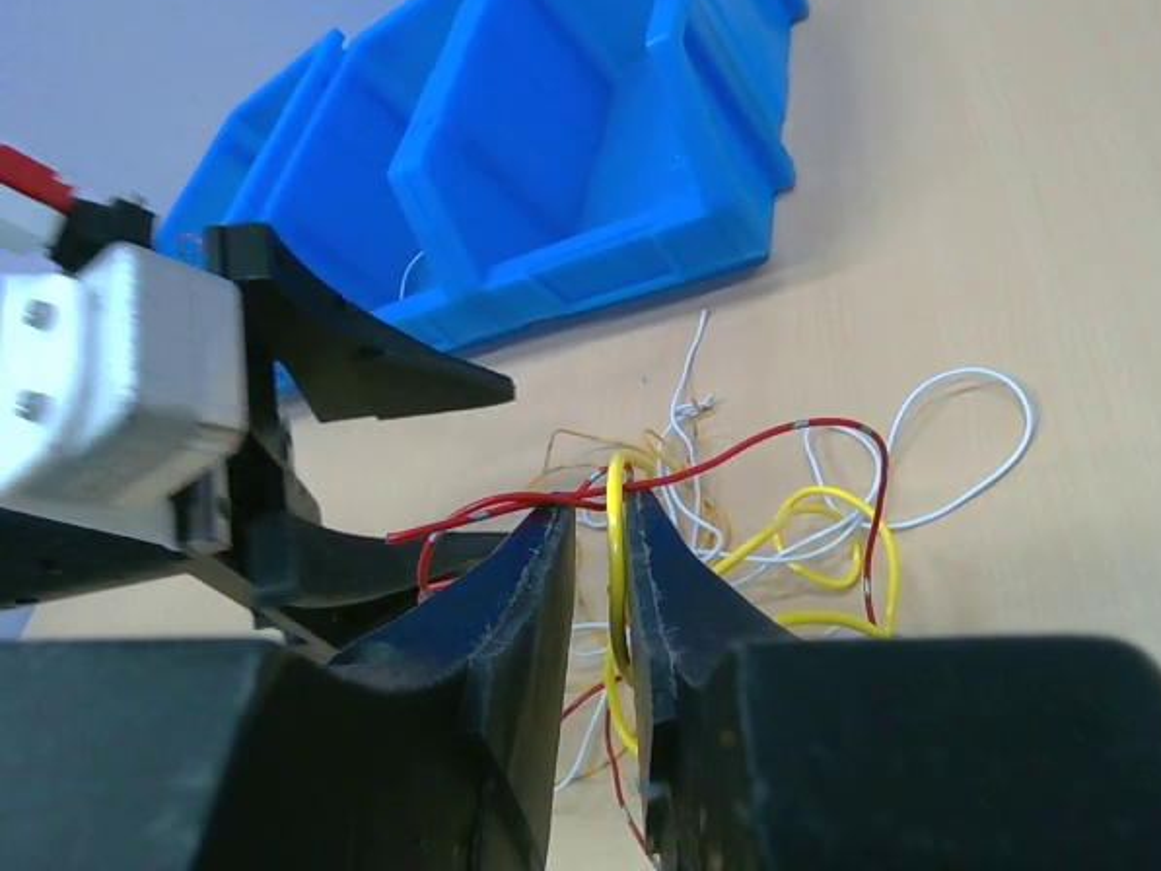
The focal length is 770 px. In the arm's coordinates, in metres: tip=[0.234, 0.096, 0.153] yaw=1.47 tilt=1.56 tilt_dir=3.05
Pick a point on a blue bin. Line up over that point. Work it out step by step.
Blue bin: at (547, 140)
Spot straight below the gripper: (867, 698)
Error right in the image ≈ -0.099 m
Error up in the image ≈ 0.322 m
Image right, in the arm's axes = (cos(yaw), sin(yaw)) = (cos(1.47), sin(1.47)) = (0.101, 0.995)
Image up, in the arm's axes = (-sin(yaw), cos(yaw)) = (-0.995, 0.101)
Move = error right × image right + error up × image up = -0.099 × (0.101, 0.995) + 0.322 × (-0.995, 0.101) = (-0.330, -0.066) m
Target = tip + move = (0.234, 0.096) + (-0.330, -0.066) = (-0.096, 0.030) m
Length of the move = √((-0.330)² + (-0.066)²) = 0.337 m
Lined up to begin with (within 0.02 m)? 0.337 ≥ 0.02, so no
